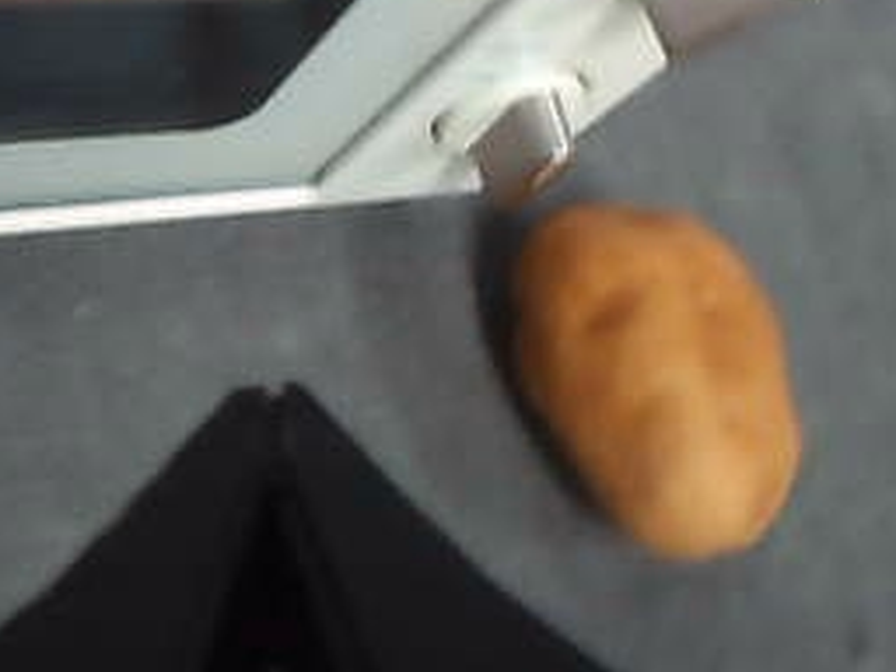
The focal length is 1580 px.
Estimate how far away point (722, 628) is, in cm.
43.4
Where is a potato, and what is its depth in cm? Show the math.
Pixel: (652, 372)
Endpoints: (578, 209), (745, 544)
Span in the image = √((745 − 578)² + (544 − 209)²) = 374 px
Real span ≈ 9.5 cm
Depth = focal length × real span / span in the image = 1580 × 9.5 / 374 = 40.1 cm
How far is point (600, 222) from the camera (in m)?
0.43
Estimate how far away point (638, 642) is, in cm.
42.2
